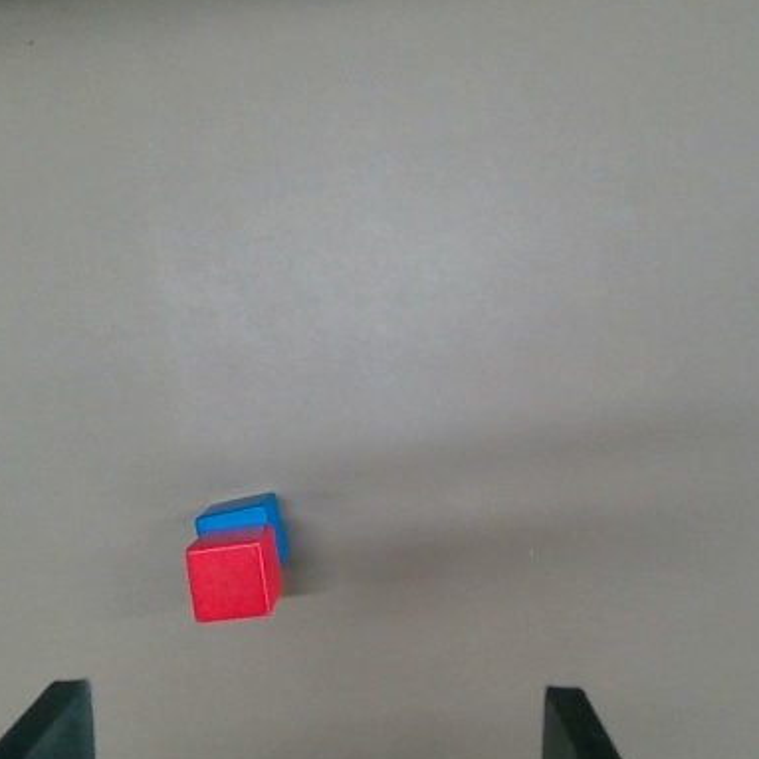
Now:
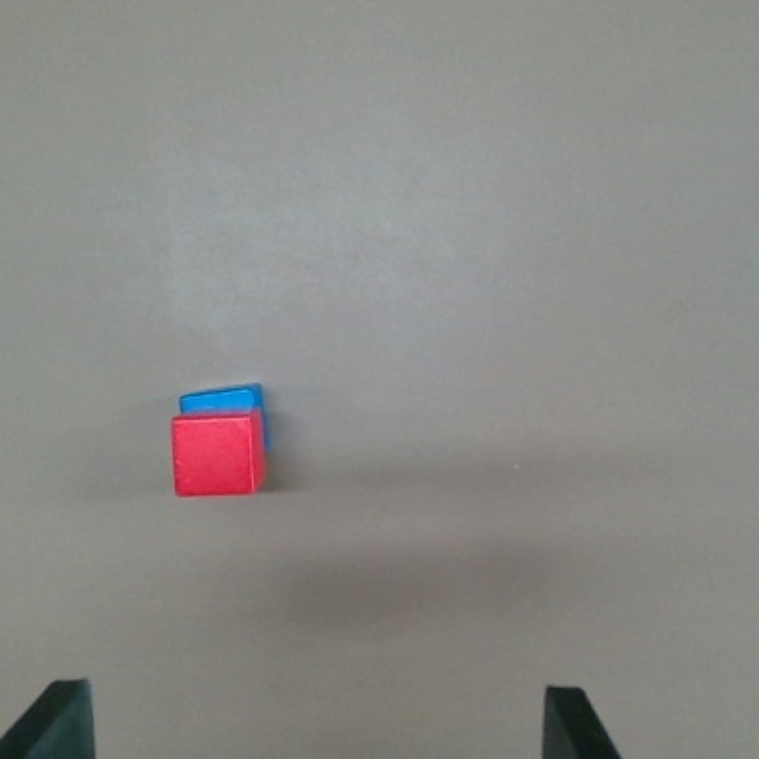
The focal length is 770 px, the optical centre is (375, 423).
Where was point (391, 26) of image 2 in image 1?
[369, 139]
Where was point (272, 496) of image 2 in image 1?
[295, 599]
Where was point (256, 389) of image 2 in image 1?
[269, 501]
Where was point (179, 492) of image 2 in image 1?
[198, 618]
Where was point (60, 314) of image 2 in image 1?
[80, 442]
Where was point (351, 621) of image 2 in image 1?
[384, 715]
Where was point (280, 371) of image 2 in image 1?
[292, 479]
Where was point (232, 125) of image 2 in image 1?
[226, 249]
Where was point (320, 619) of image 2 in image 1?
[352, 715]
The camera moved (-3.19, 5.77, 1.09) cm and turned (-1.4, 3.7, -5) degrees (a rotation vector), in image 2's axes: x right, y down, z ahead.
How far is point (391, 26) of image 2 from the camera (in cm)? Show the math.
Same point in image 1: (369, 139)
Lens distortion: small
Corrected for the turn = (369, 139) rotated by (1.4, -3.7, 5) degrees = (345, 115)
Disparity in y = 115 - 26 = 89 px
Pixels from centre = 115 - 423 = -308 px
Depth = (focal length · move down - pixels from centre · move ahead) / disparity = (770 · 5.77 - (-308) · 1.09) / 89 = (4442.9 - (-335.72)) / 89 = 4778.62 / 89 = 53.7 cm
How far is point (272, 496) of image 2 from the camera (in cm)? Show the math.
Same point in image 1: (295, 599)
Lens distortion: small
Corrected for the turn = (295, 599) rotated by (1.4, -3.7, 5) degrees = (231, 571)
Disparity in y = 571 - 496 = 75 px
Pixels from centre = 571 - 423 = 148 px
Depth = (focal length · move down - pixels from centre · move ahead) / disparity = (770 · 5.77 - 148 · 1.09) / 75 = (4442.9 - 161.32) / 75 = 4281.58 / 75 = 57.1 cm
